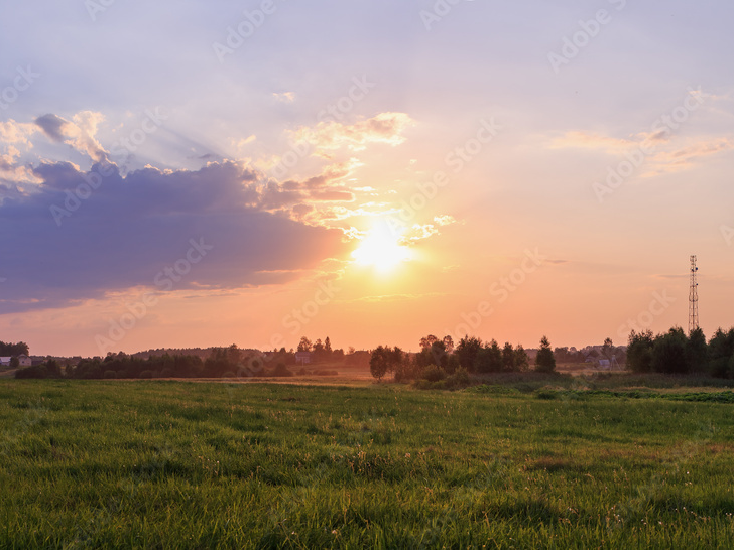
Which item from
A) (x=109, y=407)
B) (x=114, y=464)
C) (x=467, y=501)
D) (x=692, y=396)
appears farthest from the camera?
(x=692, y=396)

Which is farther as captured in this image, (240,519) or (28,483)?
(28,483)

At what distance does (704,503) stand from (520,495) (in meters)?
2.38

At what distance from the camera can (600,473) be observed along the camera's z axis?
8.73 metres

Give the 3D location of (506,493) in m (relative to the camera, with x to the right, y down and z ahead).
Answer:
(1.78, 2.79, 6.63)

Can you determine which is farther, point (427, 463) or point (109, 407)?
point (109, 407)

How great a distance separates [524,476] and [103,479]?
6282 mm

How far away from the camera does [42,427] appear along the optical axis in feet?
40.7

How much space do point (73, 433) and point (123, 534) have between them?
7.71 metres

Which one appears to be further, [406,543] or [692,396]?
[692,396]

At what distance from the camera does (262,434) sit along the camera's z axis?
1230 cm

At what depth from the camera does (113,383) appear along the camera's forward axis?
4152 centimetres

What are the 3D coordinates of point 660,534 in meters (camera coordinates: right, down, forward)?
(2.82, 2.50, 4.96)

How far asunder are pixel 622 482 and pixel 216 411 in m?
13.1

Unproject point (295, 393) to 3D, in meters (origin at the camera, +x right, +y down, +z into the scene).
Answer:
(-4.20, 7.04, 30.90)

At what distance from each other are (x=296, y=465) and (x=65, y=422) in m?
7.90

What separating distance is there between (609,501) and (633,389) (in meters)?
52.9

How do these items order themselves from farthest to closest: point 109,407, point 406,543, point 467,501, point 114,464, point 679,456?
point 109,407 → point 679,456 → point 114,464 → point 467,501 → point 406,543

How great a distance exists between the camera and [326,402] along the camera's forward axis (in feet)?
82.3

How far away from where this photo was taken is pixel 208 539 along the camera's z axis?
15.9 ft

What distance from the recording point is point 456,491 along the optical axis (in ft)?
22.9

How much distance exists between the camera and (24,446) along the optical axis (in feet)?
31.7

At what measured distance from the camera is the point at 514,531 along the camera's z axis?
5.15m
